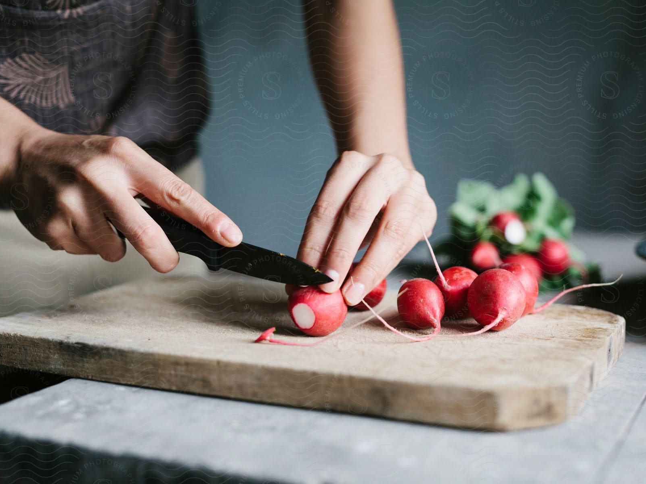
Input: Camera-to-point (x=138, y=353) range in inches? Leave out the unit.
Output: 15.7
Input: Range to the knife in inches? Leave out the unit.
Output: 17.9
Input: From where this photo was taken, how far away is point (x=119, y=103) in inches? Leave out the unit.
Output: 24.5
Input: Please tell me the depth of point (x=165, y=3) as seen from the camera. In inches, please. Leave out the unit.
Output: 25.1
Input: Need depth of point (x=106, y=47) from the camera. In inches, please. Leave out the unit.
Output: 23.3
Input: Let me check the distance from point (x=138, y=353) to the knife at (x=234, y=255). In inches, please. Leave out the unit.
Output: 3.6
